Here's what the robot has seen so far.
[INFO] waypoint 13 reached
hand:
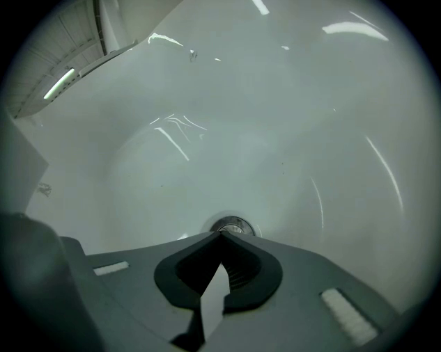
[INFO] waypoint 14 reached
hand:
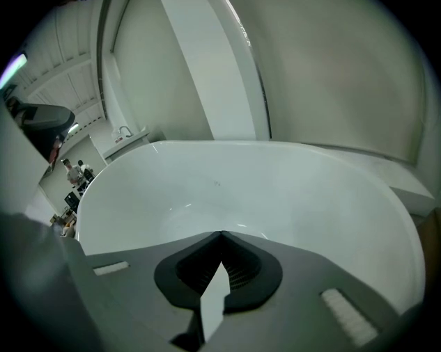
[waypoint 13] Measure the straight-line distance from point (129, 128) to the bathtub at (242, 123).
63.1 cm.
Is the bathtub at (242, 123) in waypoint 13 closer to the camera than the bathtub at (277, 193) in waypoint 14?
Yes.
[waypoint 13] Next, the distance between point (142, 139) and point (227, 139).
43.3 cm.
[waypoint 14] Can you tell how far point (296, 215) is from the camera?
31.8 cm.
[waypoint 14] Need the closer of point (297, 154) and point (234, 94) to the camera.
Point (297, 154).
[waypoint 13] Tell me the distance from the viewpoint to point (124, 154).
38.5 cm.
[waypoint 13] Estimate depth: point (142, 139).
41.4 cm.
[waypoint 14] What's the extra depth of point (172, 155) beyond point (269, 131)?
21.7 cm.
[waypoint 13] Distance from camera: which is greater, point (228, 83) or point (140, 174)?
Point (140, 174).
